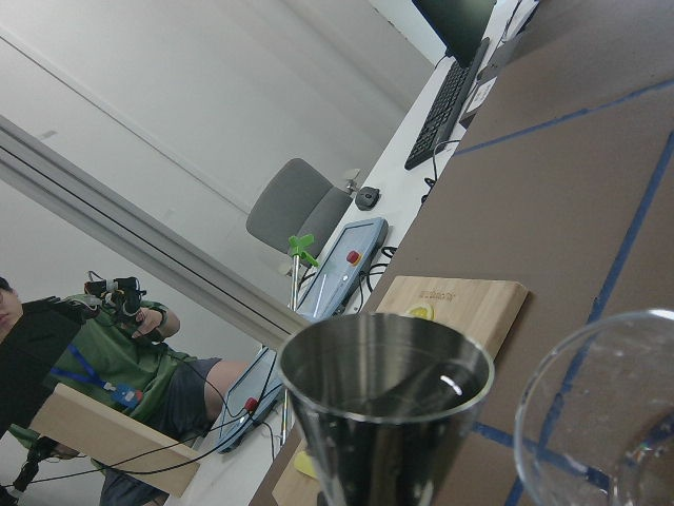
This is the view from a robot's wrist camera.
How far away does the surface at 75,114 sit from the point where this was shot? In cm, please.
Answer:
236
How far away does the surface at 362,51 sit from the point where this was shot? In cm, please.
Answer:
250
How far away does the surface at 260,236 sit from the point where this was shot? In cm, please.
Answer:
235
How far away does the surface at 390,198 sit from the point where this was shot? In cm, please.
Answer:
127
